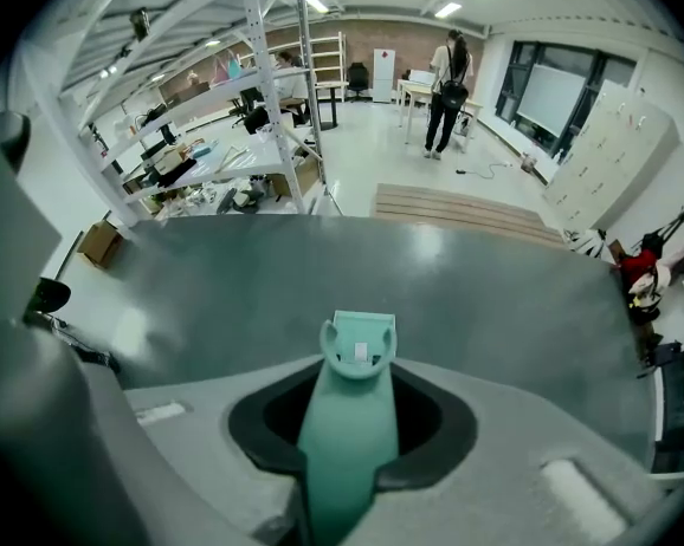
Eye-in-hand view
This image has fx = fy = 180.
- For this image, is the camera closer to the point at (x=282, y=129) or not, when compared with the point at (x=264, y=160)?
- Yes.
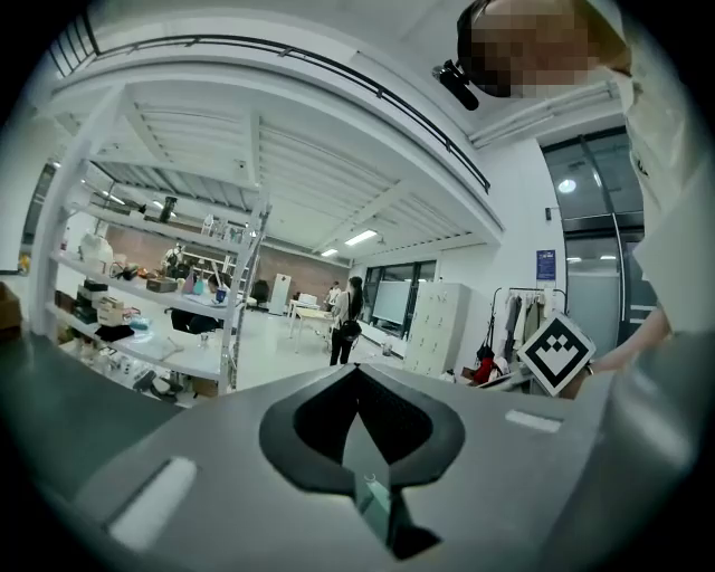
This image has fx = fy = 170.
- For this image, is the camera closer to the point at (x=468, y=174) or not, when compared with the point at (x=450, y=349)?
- Yes.
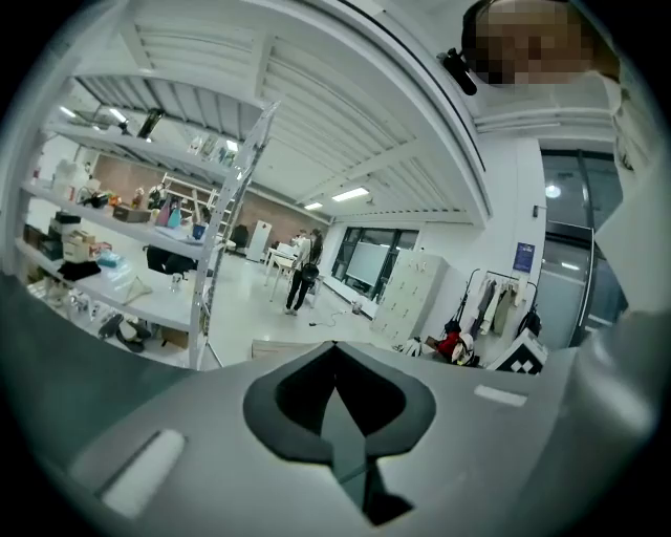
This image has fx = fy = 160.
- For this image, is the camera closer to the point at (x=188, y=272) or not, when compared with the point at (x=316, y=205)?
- Yes.
